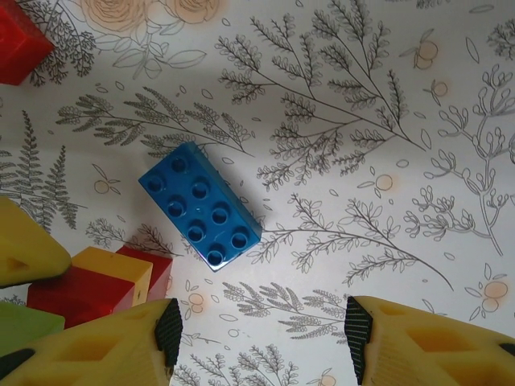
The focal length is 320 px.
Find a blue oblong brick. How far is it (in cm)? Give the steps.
Pixel: (202, 205)
Edges: (163, 158), (241, 253)
Span in the image = sqrt((241 - 163)^2 + (253 - 158)^2) = 123 px
Physical span: about 6.2 cm
Depth = focal length * physical span / span in the image = 320 * 6.2 / 123 = 16.1 cm
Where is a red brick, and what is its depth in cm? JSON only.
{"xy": [20, 44], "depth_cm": 14.8}
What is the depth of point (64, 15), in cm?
16.2
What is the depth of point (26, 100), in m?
0.173
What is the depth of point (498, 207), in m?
0.171
